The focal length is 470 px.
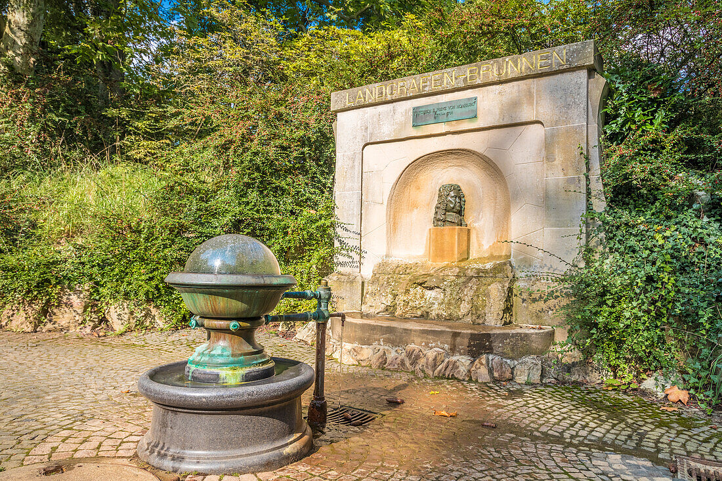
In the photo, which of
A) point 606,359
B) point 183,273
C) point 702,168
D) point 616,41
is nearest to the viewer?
point 183,273

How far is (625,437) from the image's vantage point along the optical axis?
11.5 ft

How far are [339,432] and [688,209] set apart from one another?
439 centimetres

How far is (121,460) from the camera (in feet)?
9.29

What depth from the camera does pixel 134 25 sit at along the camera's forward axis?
13133mm

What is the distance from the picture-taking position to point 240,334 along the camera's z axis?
2.95 m

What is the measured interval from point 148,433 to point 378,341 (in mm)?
3111

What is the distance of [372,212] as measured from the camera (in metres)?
7.22

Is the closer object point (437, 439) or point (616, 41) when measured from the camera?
point (437, 439)

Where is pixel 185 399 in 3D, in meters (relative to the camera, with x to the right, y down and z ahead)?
(-0.98, 0.88, 2.59)

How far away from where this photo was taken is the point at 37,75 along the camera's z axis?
12.2 m

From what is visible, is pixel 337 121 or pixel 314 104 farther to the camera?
pixel 314 104

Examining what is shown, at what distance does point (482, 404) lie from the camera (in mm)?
4305

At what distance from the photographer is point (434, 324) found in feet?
18.8

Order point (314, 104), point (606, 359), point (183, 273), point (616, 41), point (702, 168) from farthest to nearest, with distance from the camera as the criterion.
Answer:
1. point (314, 104)
2. point (616, 41)
3. point (702, 168)
4. point (606, 359)
5. point (183, 273)

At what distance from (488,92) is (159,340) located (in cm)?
587

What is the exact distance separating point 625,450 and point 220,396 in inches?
110

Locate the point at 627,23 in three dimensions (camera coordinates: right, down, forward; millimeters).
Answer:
(4480, -3648, 7824)

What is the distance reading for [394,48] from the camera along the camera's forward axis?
10.1 m

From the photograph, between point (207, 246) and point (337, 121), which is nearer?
point (207, 246)

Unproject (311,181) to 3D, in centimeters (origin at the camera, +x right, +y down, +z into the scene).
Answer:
(-91, -109, 858)

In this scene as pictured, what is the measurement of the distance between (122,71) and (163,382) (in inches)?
536

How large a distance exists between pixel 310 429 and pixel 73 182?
8987 mm
